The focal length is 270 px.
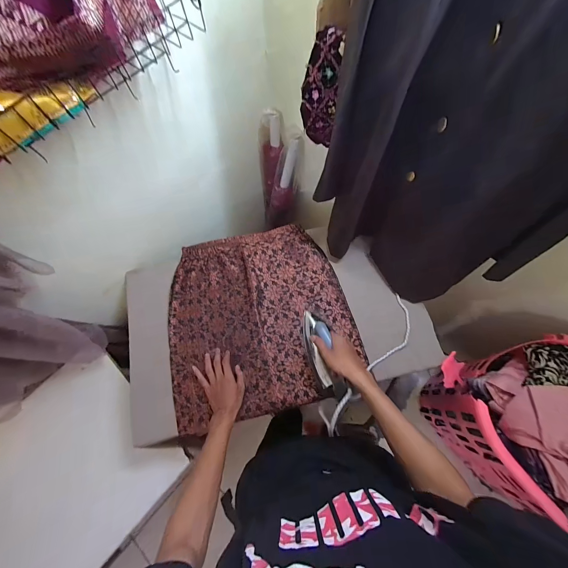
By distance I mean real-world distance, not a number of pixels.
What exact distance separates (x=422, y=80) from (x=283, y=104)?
507 millimetres

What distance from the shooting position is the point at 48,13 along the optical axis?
0.325 metres

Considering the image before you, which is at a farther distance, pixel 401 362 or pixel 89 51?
pixel 401 362

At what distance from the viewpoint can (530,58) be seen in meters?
0.318

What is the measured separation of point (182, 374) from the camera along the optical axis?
0.666 meters

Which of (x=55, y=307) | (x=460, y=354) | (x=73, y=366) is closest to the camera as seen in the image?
(x=55, y=307)

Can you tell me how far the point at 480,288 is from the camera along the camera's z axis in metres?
0.823

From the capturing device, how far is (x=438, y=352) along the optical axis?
0.665m

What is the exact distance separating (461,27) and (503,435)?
2.449ft

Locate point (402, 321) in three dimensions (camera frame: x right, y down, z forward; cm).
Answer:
(31.7, 10.1, 71.1)

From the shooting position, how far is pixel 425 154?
46.8 centimetres

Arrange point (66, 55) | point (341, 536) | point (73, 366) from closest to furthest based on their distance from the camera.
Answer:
point (341, 536)
point (66, 55)
point (73, 366)

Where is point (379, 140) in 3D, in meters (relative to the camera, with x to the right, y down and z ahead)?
(0.170, -0.257, 0.476)

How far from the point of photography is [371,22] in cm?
36.7

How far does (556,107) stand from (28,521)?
1.687 m

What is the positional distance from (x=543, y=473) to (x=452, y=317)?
0.511m

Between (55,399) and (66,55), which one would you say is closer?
(66,55)

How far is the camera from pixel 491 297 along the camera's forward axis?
31.77 inches

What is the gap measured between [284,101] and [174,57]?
0.330 m

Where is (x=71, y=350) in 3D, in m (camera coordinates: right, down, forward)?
(-0.587, 0.184, 0.736)

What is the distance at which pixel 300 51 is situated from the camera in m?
0.680

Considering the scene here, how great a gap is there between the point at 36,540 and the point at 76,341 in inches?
31.39

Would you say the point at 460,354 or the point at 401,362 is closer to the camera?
the point at 401,362
